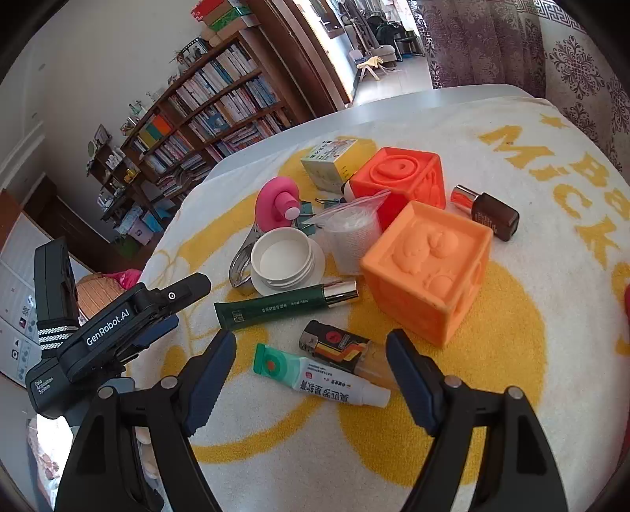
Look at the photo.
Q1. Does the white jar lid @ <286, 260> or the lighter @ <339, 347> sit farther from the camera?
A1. white jar lid

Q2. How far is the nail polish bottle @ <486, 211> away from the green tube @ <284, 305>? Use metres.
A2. 0.166

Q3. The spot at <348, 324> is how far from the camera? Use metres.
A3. 0.161

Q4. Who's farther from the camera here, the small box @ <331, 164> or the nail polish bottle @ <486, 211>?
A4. small box

